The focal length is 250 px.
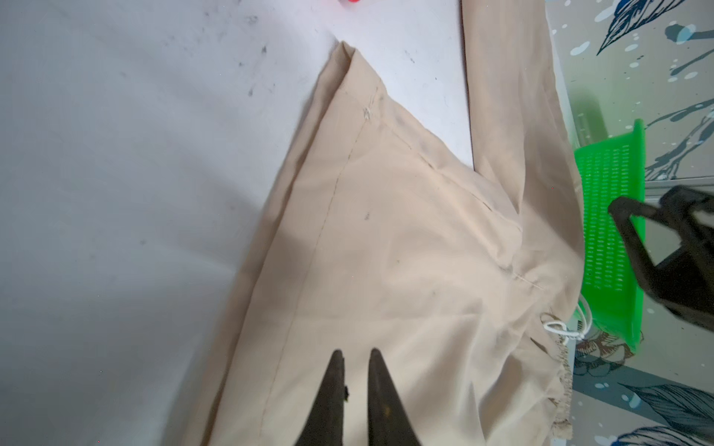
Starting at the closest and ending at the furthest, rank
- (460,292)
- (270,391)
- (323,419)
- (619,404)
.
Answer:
(323,419), (270,391), (460,292), (619,404)

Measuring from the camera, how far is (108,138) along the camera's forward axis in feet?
0.257

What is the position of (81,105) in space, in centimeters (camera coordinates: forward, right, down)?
(7.5, -8.2, -3.1)

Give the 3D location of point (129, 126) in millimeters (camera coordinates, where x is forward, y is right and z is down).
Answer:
(82, -74, -28)

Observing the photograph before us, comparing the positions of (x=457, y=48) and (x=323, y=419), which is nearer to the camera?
(x=323, y=419)

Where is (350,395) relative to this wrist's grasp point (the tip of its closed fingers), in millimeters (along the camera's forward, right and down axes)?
(48, -2, 43)

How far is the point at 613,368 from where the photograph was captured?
586 millimetres

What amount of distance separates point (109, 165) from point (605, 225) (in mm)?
619

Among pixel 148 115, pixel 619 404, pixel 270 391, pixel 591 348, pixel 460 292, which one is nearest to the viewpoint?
pixel 148 115

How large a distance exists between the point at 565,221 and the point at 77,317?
0.408m

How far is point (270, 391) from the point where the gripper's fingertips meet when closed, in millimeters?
49

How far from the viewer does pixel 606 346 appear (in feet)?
1.989

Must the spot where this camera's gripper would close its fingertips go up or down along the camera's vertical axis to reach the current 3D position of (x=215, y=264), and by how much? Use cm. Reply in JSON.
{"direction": "up", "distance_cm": 3.3}

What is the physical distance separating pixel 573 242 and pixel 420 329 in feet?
0.866

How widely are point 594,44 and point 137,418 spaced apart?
723mm

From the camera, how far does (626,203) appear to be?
21.5cm

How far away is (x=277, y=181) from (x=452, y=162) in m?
0.125

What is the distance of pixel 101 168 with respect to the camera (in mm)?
78

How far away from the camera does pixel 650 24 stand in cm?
41.0

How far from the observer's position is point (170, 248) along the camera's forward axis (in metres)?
0.089

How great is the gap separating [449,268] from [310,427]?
0.165 metres

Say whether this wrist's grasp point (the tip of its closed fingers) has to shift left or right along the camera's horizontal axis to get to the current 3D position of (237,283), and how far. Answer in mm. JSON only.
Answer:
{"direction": "left", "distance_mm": 48}

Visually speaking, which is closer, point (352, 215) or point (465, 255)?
point (352, 215)

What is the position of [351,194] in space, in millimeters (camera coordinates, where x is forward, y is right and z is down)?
(139, -2, -12)

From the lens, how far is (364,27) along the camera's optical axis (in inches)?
5.80

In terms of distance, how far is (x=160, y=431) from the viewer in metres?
0.089
